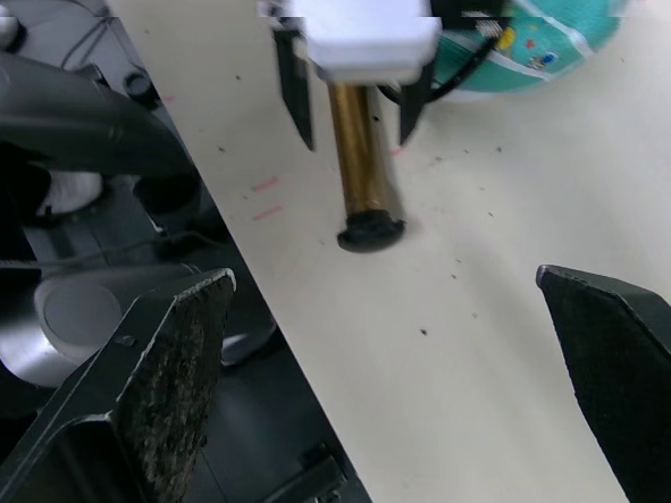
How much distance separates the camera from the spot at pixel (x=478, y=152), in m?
Roughly 0.32 metres from the viewpoint.

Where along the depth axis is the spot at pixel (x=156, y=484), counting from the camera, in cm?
Its depth is about 7 centimetres.

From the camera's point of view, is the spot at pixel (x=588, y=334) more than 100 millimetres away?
no

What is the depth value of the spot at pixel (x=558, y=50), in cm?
Roughly 25 centimetres from the viewpoint.

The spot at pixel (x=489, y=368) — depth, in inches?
12 inches, roughly.

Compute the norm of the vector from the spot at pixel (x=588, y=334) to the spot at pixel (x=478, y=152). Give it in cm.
26 centimetres

